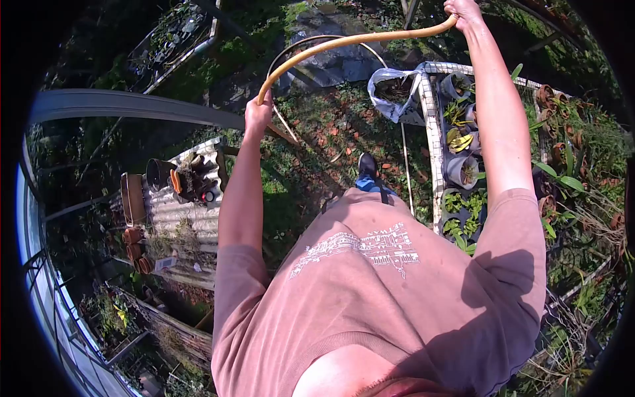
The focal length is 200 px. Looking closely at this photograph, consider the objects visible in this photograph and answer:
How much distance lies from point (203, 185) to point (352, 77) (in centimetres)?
113.6

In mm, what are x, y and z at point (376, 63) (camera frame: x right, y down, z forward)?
(321, -943, 1116)

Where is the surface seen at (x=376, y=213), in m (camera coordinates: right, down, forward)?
(0.099, 0.021, 0.418)

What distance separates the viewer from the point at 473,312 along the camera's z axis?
5.73 inches

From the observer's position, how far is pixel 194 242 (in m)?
1.029

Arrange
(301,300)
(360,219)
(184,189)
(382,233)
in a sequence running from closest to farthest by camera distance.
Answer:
(301,300), (382,233), (360,219), (184,189)

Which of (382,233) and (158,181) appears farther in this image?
(158,181)

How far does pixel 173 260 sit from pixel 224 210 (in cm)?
125.8

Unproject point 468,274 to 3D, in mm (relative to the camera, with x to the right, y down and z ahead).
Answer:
(164, 84, 189)

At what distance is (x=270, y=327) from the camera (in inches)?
7.72

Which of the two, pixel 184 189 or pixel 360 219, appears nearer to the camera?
pixel 360 219

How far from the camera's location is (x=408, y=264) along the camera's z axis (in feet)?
0.818

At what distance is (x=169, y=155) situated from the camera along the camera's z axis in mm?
1584

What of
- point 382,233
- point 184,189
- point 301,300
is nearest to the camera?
point 301,300

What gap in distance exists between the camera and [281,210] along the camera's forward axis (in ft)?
4.956

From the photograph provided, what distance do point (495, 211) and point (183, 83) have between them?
236.3 centimetres

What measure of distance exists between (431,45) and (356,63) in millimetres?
599

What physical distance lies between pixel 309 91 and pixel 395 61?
64.3 centimetres

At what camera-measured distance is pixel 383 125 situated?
125.9cm

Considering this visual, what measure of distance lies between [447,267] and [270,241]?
4.891ft

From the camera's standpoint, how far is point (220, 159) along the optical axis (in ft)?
3.100

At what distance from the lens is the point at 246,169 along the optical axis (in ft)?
1.269
